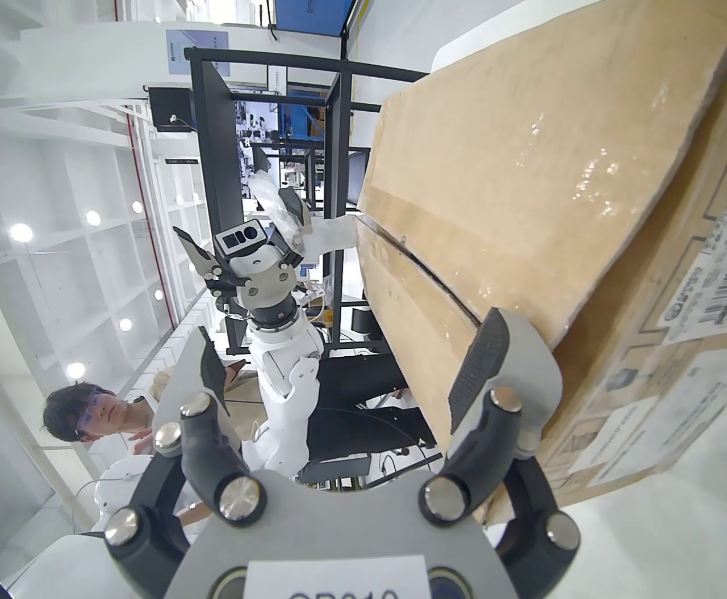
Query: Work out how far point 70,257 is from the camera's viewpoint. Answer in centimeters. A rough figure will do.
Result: 357
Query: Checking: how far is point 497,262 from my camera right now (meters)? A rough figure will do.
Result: 0.11
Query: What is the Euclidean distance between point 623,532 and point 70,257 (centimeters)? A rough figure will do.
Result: 539
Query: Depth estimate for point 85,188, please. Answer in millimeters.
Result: 3769
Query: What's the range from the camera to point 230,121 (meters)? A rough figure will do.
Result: 0.79
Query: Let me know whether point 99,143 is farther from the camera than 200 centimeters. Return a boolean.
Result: True
